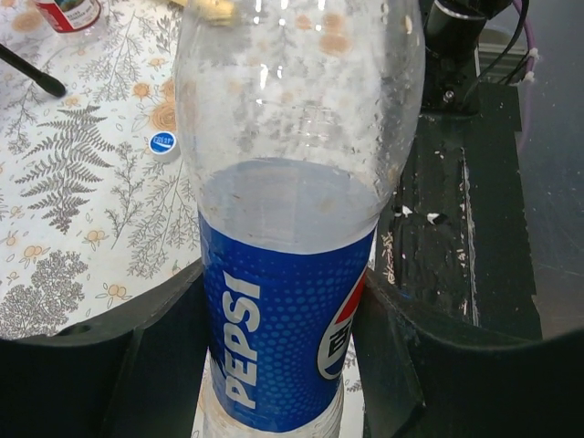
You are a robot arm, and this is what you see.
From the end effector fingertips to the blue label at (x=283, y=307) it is 0.054 m.
